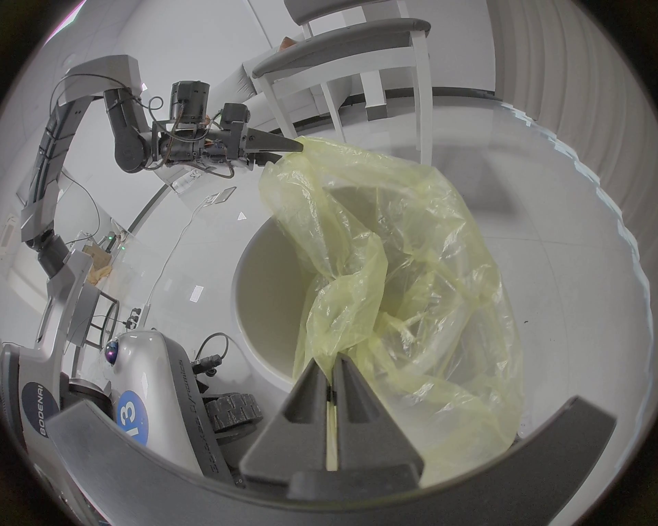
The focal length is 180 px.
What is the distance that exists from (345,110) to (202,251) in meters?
1.60

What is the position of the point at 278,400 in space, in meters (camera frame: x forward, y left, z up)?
(0.304, 0.104, -0.284)

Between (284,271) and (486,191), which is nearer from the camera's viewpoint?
(284,271)

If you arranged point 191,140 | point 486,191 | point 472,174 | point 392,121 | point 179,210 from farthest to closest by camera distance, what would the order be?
1. point 179,210
2. point 392,121
3. point 472,174
4. point 486,191
5. point 191,140

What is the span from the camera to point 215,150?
190 millimetres

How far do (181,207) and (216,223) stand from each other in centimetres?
91.9

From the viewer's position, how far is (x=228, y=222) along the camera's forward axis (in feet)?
2.47

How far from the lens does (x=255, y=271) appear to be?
0.20m

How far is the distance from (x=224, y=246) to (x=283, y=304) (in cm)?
57.1

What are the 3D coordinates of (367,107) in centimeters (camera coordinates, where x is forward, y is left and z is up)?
(89.1, -25.0, 99.8)

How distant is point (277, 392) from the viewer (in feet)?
1.03

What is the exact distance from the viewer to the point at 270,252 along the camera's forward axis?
225mm

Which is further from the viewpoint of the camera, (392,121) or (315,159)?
(392,121)

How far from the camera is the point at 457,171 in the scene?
49.3cm

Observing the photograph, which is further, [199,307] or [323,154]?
[199,307]

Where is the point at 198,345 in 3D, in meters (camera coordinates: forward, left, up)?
(0.438, 0.400, -0.252)

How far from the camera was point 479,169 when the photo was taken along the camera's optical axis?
0.47 meters

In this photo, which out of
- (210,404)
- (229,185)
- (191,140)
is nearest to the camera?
(191,140)

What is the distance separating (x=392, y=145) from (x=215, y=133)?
0.77 metres

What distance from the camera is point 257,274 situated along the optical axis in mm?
205

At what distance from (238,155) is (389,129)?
983 mm

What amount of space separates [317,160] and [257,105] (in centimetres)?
131.8

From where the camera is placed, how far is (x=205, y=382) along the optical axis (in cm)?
36.2
